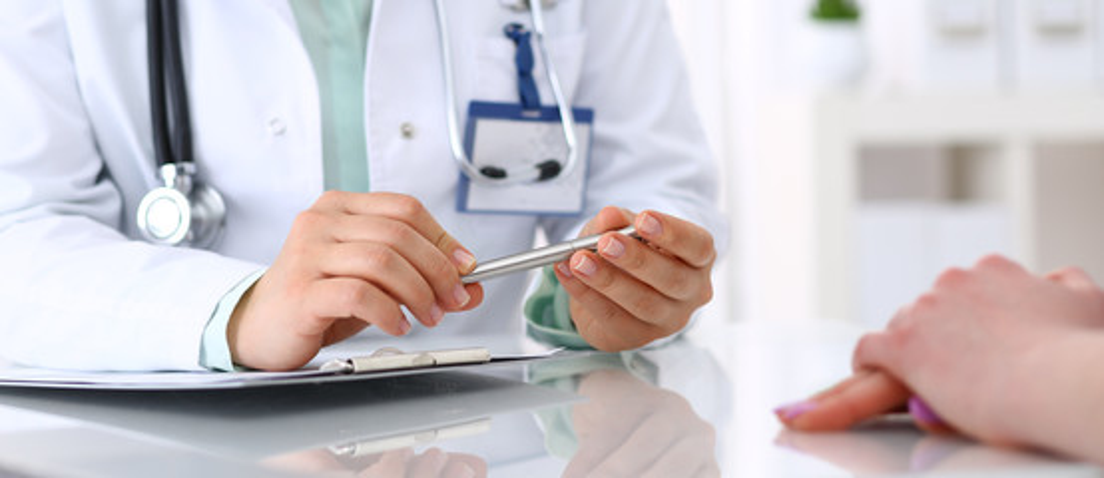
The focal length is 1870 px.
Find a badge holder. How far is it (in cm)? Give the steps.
Location: (525, 150)
Endpoints: (519, 24), (529, 214)
Apparent span = sqrt((529 - 519)**2 + (214 - 24)**2) = 190 px
Physical span ~ 15.2 cm
Distance = focal length * physical span / apparent span = 1870 * 15.2 / 190 = 149.6 cm
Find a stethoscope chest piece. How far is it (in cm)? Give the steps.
Location: (182, 212)
Endpoints: (142, 198), (224, 224)
Apparent span = sqrt((224 - 142)**2 + (224 - 198)**2) = 86 px
Physical span ~ 6.0 cm
Distance = focal length * physical span / apparent span = 1870 * 6.0 / 86 = 130.5 cm
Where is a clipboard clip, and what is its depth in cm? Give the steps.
Location: (405, 361)
Endpoints: (319, 369), (489, 353)
Apparent span = sqrt((489 - 319)**2 + (369 - 353)**2) = 171 px
Physical span ~ 9.0 cm
Distance = focal length * physical span / apparent span = 1870 * 9.0 / 171 = 98.4 cm
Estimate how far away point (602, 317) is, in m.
1.210
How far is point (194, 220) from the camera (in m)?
1.326
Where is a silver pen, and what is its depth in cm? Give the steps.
Location: (537, 257)
Endpoints: (461, 279), (634, 230)
Apparent span = sqrt((634 - 461)**2 + (279 - 230)**2) = 180 px
Physical span ~ 10.1 cm
Distance = focal length * physical span / apparent span = 1870 * 10.1 / 180 = 104.9 cm
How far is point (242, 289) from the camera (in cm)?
110.1
